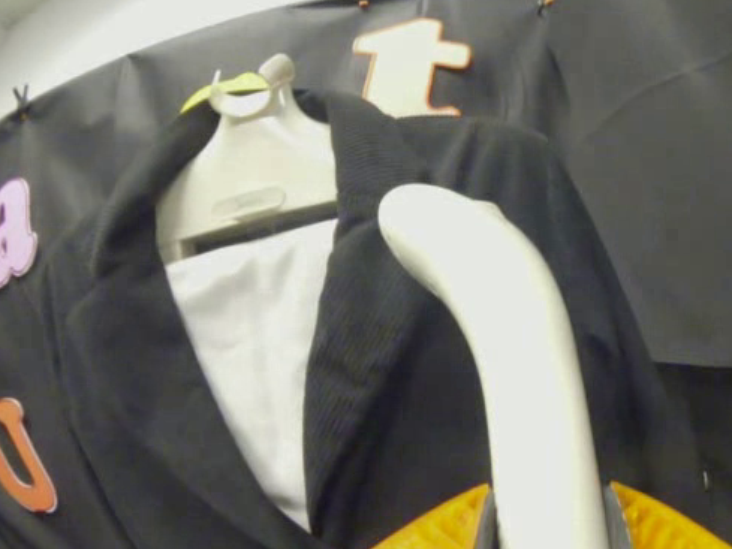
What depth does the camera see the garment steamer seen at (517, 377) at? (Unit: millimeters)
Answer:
121
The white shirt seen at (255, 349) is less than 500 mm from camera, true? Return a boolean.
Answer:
true
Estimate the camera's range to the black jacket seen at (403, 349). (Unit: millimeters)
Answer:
242
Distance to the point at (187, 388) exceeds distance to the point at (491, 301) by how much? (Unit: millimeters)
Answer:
125
